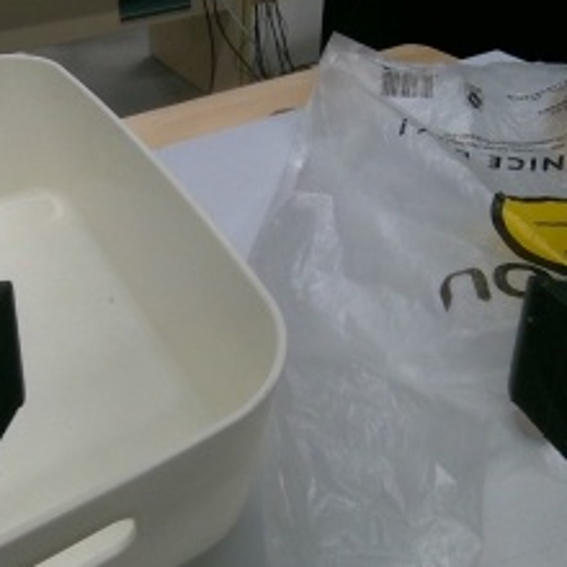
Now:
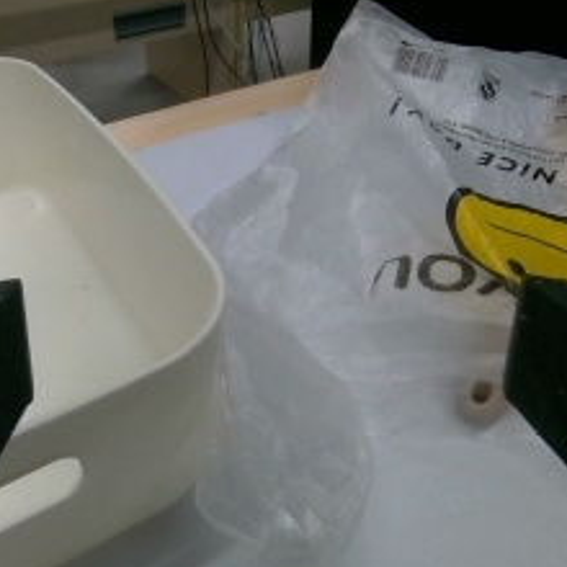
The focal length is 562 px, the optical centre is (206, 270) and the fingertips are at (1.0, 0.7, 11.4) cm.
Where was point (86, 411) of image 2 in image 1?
[144, 479]
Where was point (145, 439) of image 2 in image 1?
[202, 491]
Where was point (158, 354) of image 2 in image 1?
[206, 396]
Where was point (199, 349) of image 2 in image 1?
[262, 404]
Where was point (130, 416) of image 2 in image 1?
[189, 474]
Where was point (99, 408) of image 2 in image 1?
[160, 471]
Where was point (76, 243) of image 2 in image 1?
[98, 251]
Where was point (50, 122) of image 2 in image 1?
[74, 125]
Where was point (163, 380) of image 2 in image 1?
[227, 437]
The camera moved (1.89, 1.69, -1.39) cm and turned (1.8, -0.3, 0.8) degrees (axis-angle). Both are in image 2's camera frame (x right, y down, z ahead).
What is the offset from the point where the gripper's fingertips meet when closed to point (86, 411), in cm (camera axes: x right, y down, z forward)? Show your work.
Match in image 1: (144, 479)
Lens distortion: small
Without the rotation = (144, 479) rotated by (-1.8, 0.3, -0.8) degrees = (149, 500)
Shift in y = 500 - 411 = 89 px
Pixels from centre = 500 - 270 = 230 px
Depth = (focal length × move down - pixels from centre × move ahead) / shift = (562 × 1.69 - 230 × (-1.39)) / 89 = (949.78 - (-319.7)) / 89 = 1269.48 / 89 = 14.3 cm
Right of the camera = (x - centre x) × depth / focal length = (86 - 206) × 14.3 / 562 = -3.1 cm
Down from the camera = (y - centre y) × depth / focal length = (411 - 270) × 14.3 / 562 = 3.6 cm
Offset = (right, down, depth) - fingertips = (-3.1, 3.6, 14.3) - (1.0, 0.7, 11.4) = (-4.1, 2.9, 2.9) cm
If I closed now, would that point be between the fingertips? no
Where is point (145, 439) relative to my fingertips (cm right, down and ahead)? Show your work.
Match in image 1: (202, 491)
Lens distortion: small
Without the rotation = (202, 491) rotated by (-1.8, 0.3, -0.8) degrees = (208, 512)
Shift in y = 512 - 439 = 73 px
Pixels from centre = 512 - 270 = 242 px
Depth = (focal length × move down - pixels from centre × move ahead) / shift = (562 × 1.69 - 242 × (-1.39)) / 73 = (949.78 - (-336.38)) / 73 = 1286.16 / 73 = 17.6 cm
Right of the camera = (x - centre x) × depth / focal length = (145 - 206) × 17.6 / 562 = -1.9 cm
Down from the camera = (y - centre y) × depth / focal length = (439 - 270) × 17.6 / 562 = 5.3 cm
Offset = (right, down, depth) - fingertips = (-1.9, 5.3, 17.6) - (1.0, 0.7, 11.4) = (-2.9, 4.6, 6.2) cm
If I closed now, would that point be between the fingertips? no
